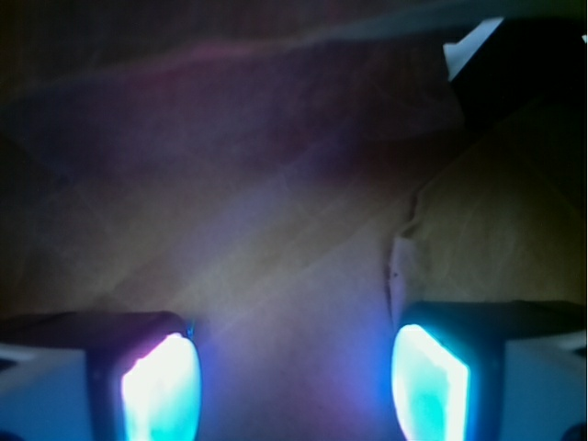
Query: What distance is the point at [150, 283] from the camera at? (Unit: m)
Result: 0.094
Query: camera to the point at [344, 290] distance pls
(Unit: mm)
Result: 92
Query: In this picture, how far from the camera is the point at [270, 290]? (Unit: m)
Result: 0.093
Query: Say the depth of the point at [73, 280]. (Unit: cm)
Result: 9.4
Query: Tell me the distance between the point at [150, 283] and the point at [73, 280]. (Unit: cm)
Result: 2.6
